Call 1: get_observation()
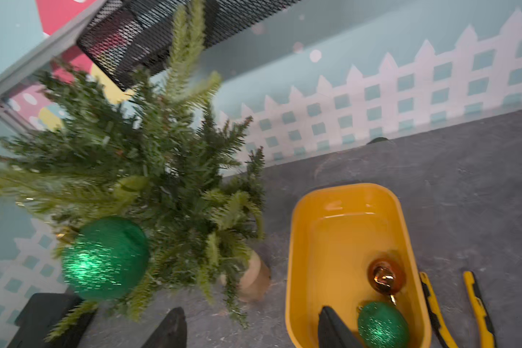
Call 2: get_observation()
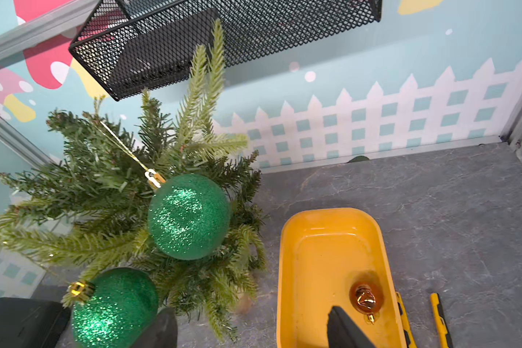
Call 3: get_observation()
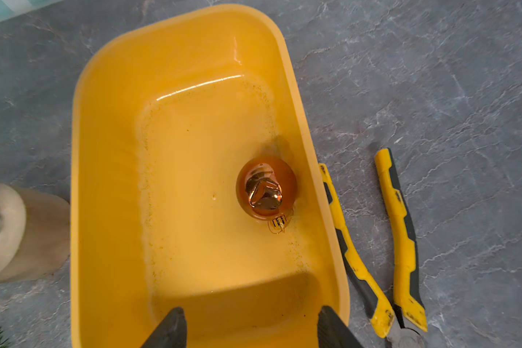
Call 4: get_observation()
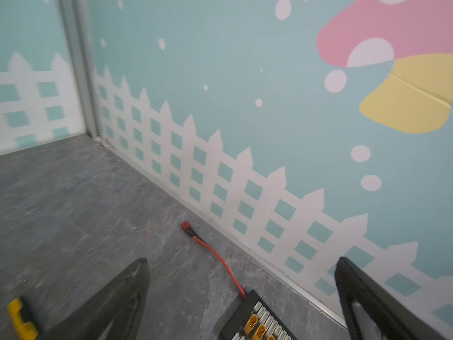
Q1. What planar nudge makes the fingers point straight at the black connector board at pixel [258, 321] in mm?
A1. 14 to the right, then 191 down

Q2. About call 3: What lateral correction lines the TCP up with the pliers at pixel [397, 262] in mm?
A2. 100 to the right

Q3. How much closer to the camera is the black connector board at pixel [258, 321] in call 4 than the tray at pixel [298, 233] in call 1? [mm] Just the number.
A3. 173

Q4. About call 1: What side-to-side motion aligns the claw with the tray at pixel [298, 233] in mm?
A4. 69 to the right

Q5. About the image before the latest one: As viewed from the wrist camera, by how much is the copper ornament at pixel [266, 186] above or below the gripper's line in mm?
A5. 11 up

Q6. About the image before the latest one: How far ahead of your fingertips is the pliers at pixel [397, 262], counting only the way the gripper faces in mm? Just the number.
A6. 77

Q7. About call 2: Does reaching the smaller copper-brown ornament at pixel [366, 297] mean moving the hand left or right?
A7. right

